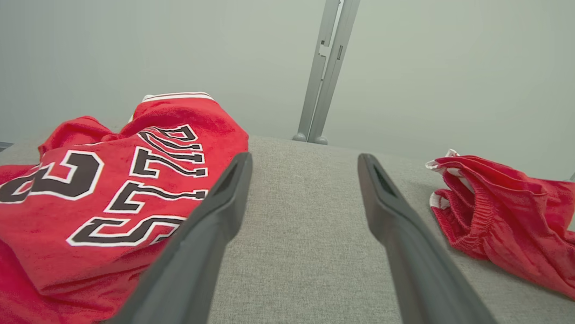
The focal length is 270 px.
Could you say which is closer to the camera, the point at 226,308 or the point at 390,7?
the point at 226,308

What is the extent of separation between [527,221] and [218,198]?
30.4cm

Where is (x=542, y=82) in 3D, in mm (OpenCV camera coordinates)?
(737, -228, 697)

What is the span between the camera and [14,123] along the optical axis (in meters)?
0.73

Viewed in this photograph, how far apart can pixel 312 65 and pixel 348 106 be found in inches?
6.09

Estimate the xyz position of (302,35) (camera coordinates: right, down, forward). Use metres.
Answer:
(0.038, -0.310, 0.628)

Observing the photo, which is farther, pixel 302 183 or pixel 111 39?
pixel 111 39

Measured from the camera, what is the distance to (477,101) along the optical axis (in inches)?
28.52

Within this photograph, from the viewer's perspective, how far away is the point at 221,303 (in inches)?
7.94

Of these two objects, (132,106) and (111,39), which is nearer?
(111,39)

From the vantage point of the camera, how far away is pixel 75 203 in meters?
0.17

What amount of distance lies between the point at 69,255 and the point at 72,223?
2.1 centimetres

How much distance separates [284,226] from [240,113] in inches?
20.38

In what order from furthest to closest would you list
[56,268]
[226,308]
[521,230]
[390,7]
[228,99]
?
[228,99] → [390,7] → [521,230] → [226,308] → [56,268]

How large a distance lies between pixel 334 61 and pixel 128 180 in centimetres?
59.0

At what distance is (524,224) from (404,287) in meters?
0.27

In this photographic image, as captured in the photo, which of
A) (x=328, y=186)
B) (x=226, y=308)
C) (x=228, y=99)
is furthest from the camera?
(x=228, y=99)

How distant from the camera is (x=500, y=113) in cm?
74.5

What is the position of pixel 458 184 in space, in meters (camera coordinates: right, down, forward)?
(0.210, 0.028, 0.315)

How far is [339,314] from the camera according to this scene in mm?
209

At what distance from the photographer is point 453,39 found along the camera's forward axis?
0.64m

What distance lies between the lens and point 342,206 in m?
0.31

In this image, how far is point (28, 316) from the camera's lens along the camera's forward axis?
0.487ft
